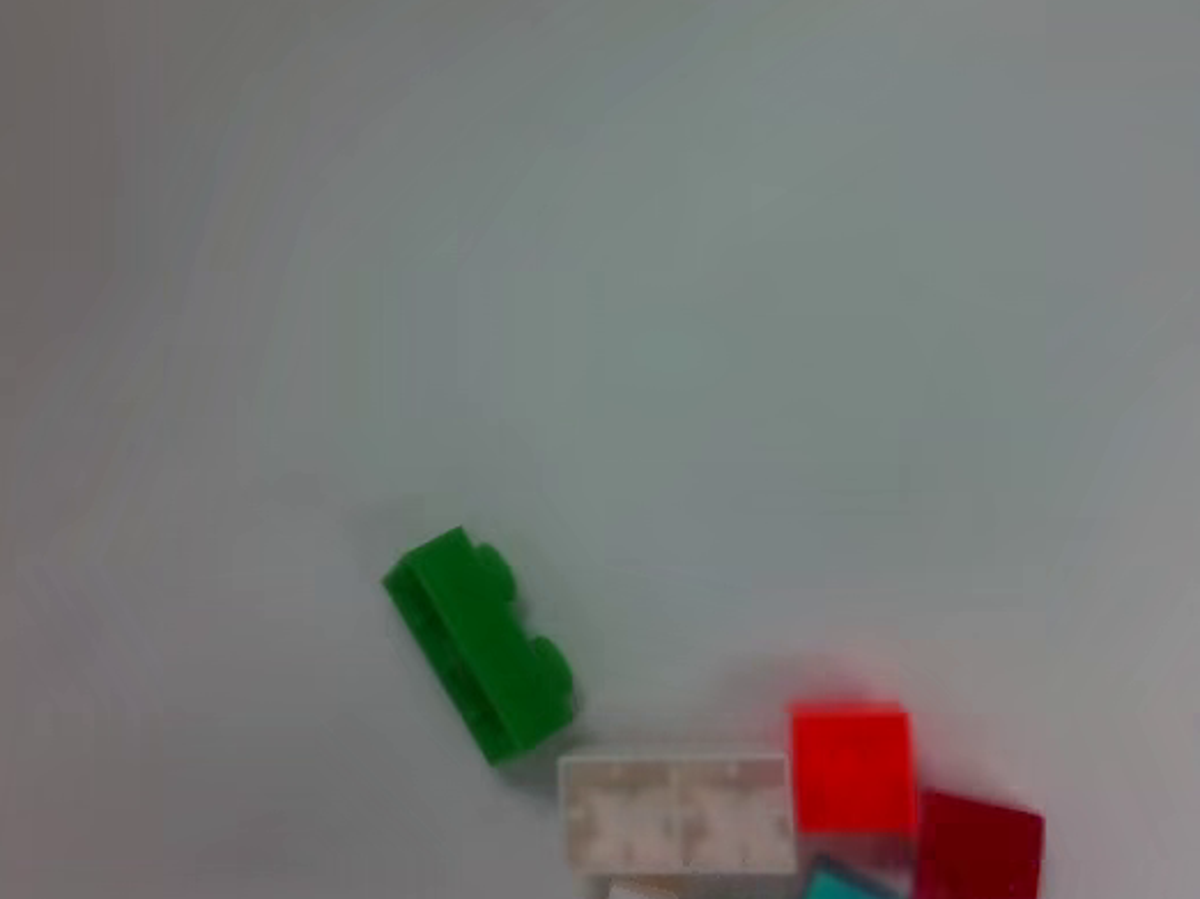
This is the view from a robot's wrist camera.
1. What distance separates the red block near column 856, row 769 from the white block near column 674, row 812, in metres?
0.025 metres
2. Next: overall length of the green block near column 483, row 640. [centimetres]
3.2 centimetres
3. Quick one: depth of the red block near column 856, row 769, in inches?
7.4 inches
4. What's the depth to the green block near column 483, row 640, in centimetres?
19.2 centimetres
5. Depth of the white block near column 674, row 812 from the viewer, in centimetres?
19.1 centimetres
